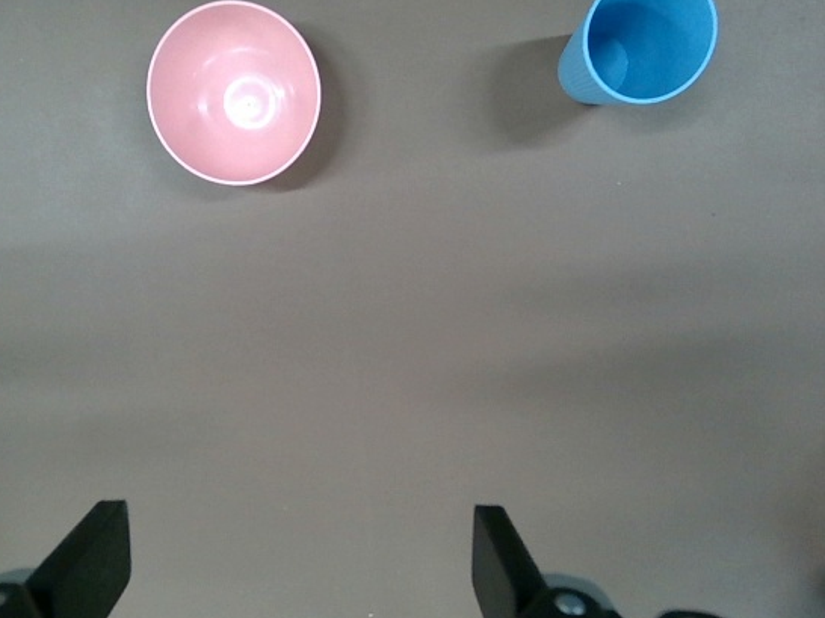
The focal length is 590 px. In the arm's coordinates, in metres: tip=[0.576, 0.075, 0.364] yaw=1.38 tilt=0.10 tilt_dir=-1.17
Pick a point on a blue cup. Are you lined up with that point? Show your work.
Blue cup: pixel (645, 41)
Going straight down, the gripper lands at: (363, 300)
Offset right in the image ~ 0.214 m
Offset up in the image ~ 0.204 m
Image right, in the arm's axes = (cos(yaw), sin(yaw)) = (cos(1.38), sin(1.38)) = (0.190, 0.982)
Image up, in the arm's axes = (-sin(yaw), cos(yaw)) = (-0.982, 0.190)
Move = offset right * image right + offset up * image up = 0.214 * (0.190, 0.982) + 0.204 * (-0.982, 0.190) = (-0.160, 0.249) m
Goal = tip + move = (0.576, 0.075) + (-0.160, 0.249) = (0.416, 0.324) m
Length of the move = sqrt((-0.160)**2 + 0.249**2) = 0.296 m
Lined up (within 0.02 m)? 0.296 >= 0.02, so no
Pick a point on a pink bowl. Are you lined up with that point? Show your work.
Pink bowl: pixel (231, 79)
Going straight down, the gripper lands at: (363, 300)
Offset right in the image ~ -0.108 m
Offset up in the image ~ 0.188 m
Image right, in the arm's axes = (cos(yaw), sin(yaw)) = (cos(1.38), sin(1.38)) = (0.190, 0.982)
Image up, in the arm's axes = (-sin(yaw), cos(yaw)) = (-0.982, 0.190)
Move = offset right * image right + offset up * image up = -0.108 * (0.190, 0.982) + 0.188 * (-0.982, 0.190) = (-0.205, -0.070) m
Goal = tip + move = (0.576, 0.075) + (-0.205, -0.070) = (0.371, 0.005) m
Length of the move = sqrt((-0.205)**2 + (-0.070)**2) = 0.217 m
Lined up (within 0.02 m)? 0.217 >= 0.02, so no
